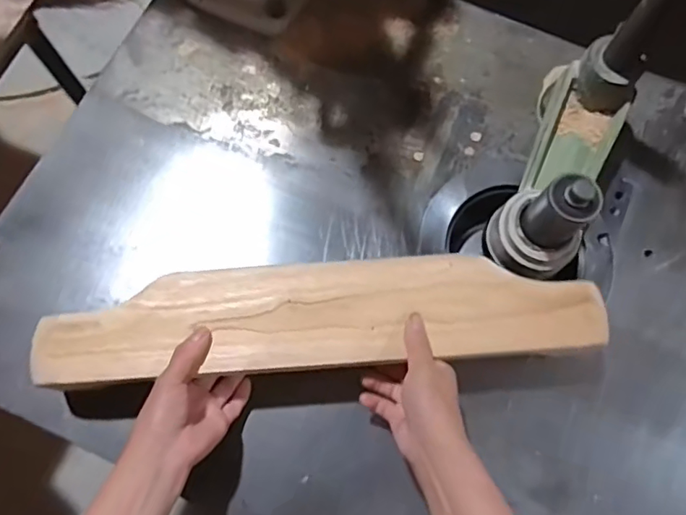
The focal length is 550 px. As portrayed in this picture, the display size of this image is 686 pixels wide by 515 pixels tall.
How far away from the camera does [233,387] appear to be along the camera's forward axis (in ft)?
1.730

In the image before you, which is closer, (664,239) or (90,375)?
(90,375)

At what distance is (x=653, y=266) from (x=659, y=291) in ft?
0.095

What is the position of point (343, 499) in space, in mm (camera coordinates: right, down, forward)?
(1, 231, 521)

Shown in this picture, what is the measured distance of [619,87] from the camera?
22.73 inches

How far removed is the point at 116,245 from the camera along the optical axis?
58.4 centimetres

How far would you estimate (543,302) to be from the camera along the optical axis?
0.508 metres

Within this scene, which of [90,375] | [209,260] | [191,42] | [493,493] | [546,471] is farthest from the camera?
[191,42]

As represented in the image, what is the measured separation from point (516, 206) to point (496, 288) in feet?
0.296

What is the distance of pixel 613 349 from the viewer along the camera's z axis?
0.567 meters

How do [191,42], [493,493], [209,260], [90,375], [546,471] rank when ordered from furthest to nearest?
1. [191,42]
2. [209,260]
3. [546,471]
4. [90,375]
5. [493,493]

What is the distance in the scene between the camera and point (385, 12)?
0.691 meters

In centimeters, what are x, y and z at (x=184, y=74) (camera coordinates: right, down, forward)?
(-19.0, -21.9, 65.6)

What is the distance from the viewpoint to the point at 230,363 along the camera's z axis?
0.491 meters

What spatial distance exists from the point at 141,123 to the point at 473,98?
396mm

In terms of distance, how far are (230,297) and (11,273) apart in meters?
0.257

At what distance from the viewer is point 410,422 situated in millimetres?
442

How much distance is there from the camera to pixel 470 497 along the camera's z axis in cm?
39.5

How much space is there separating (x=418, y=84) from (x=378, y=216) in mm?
180

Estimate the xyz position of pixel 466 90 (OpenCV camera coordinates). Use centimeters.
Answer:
(15.2, -20.5, 66.9)

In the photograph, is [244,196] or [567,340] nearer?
[567,340]

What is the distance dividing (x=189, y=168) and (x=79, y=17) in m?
1.386

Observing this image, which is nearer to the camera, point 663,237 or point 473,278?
point 473,278
